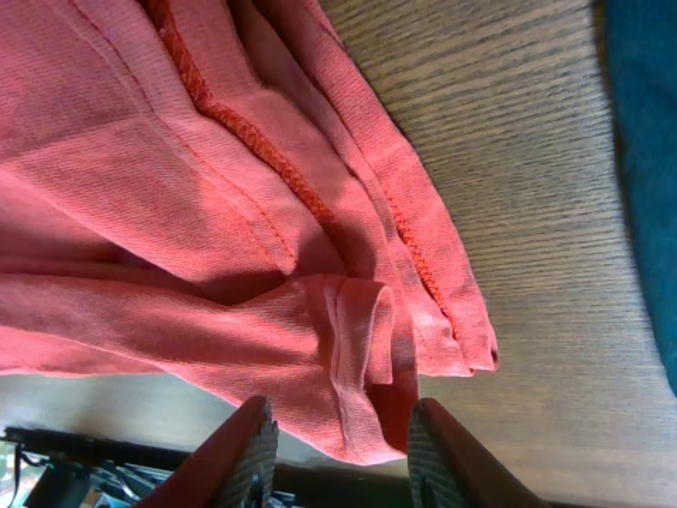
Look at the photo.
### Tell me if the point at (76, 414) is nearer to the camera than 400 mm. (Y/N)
N

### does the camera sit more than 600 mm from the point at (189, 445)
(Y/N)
N

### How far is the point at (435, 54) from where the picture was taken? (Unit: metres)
about 0.093 m

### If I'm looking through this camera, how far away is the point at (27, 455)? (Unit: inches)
about 26.2 in

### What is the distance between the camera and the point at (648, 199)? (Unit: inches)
about 3.8 in

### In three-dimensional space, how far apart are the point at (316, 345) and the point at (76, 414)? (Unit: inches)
about 18.8 in

